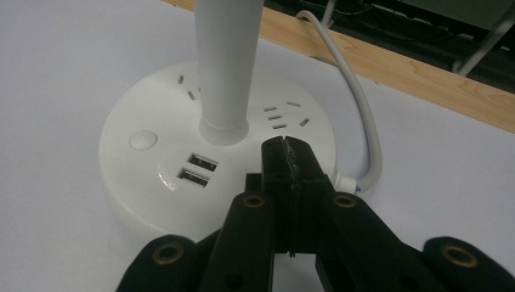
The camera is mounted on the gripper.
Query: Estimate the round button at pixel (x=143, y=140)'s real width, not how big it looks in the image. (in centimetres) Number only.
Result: 1.2
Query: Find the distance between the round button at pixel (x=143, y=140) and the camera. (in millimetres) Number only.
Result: 123
